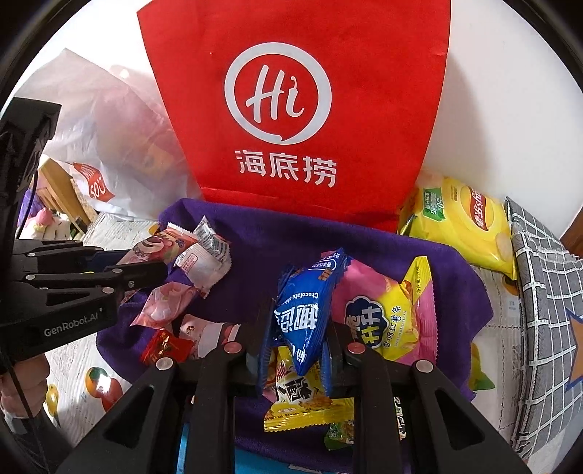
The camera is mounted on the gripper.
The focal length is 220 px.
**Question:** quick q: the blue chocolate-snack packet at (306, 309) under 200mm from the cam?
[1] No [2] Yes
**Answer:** 2

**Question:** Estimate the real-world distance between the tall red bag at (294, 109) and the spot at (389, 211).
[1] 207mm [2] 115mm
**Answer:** 2

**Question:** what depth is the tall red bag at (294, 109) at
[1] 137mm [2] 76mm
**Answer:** 1

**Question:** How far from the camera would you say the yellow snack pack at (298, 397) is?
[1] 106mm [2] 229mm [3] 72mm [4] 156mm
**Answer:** 1

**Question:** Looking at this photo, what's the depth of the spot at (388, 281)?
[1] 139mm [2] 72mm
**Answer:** 1

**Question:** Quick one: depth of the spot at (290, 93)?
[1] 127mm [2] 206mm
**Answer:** 1

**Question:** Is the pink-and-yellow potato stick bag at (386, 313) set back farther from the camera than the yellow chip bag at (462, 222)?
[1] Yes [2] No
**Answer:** 2

